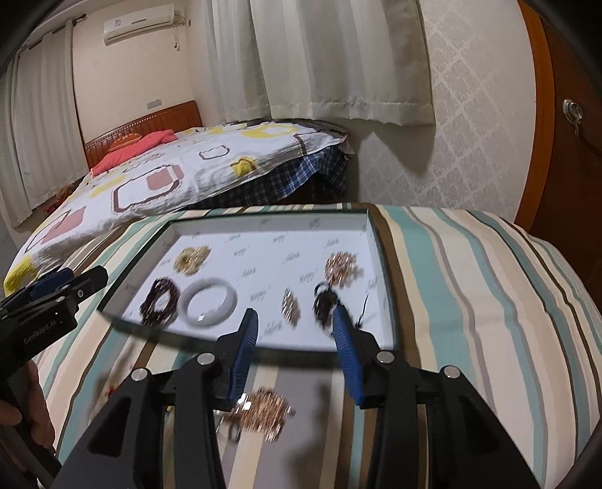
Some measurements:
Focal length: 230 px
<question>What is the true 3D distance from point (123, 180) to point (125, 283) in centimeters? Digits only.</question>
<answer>72.0</answer>
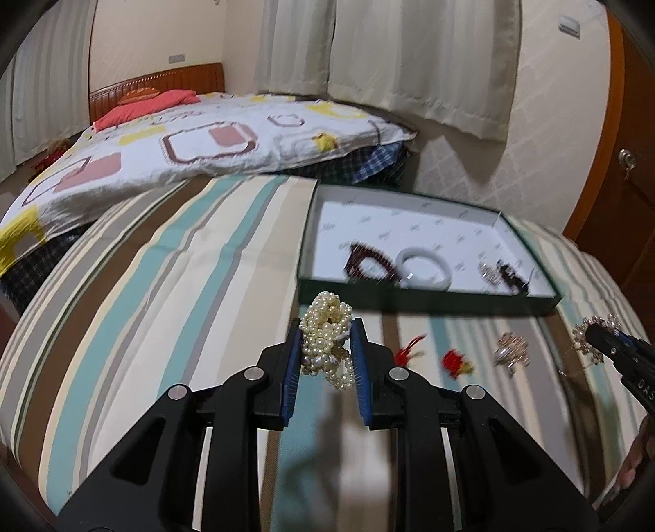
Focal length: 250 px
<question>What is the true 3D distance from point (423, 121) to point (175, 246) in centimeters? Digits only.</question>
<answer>100.0</answer>
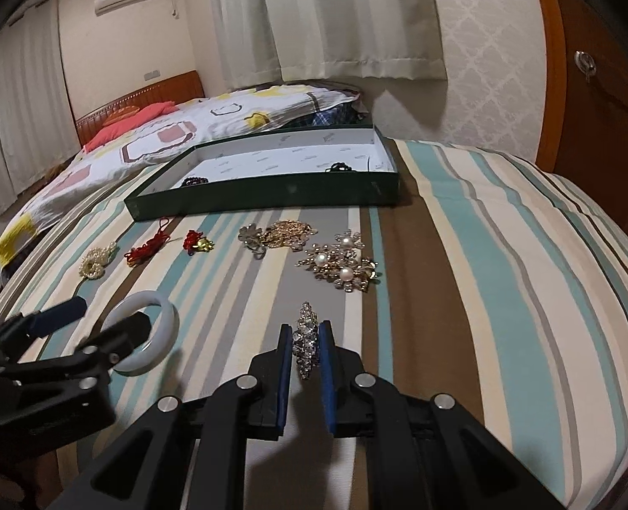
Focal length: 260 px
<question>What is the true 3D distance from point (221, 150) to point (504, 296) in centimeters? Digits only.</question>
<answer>46.6</answer>
